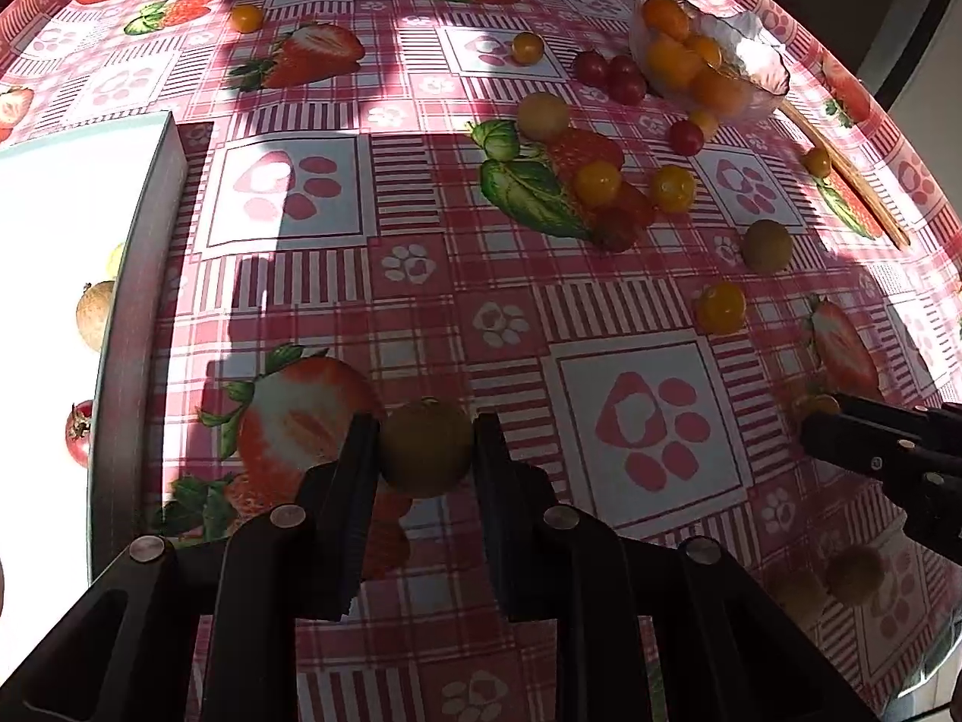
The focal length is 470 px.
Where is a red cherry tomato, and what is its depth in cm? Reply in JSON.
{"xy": [588, 64], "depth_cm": 24.4}
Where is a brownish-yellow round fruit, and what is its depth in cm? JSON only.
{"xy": [427, 434], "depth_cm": 10.5}
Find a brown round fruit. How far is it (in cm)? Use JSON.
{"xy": [764, 242], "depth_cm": 17.5}
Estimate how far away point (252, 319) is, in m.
0.157
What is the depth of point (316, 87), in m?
0.232
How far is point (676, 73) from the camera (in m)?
0.240
